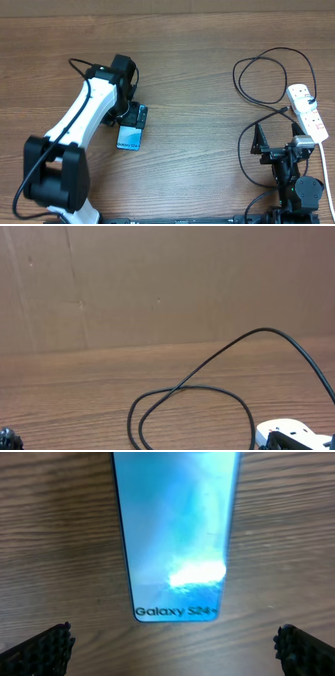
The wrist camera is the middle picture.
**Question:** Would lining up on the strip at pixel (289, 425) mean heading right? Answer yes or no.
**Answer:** Yes

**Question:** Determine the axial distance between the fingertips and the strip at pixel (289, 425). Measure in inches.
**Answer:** 6.8 in along the approach axis.

